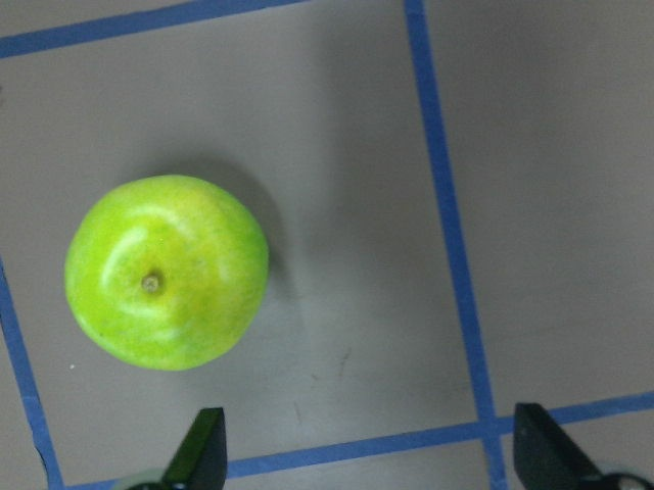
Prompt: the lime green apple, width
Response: About 82 millimeters.

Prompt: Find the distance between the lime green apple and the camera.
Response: About 189 millimeters.

